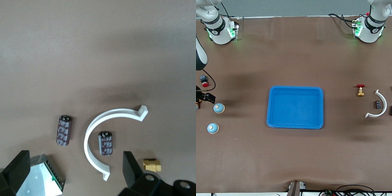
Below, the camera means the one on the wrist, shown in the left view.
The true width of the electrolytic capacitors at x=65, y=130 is 2.9 cm.
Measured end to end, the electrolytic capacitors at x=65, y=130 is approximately 6.8 cm.
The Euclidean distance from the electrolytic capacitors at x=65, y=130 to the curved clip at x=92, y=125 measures 5.8 cm.
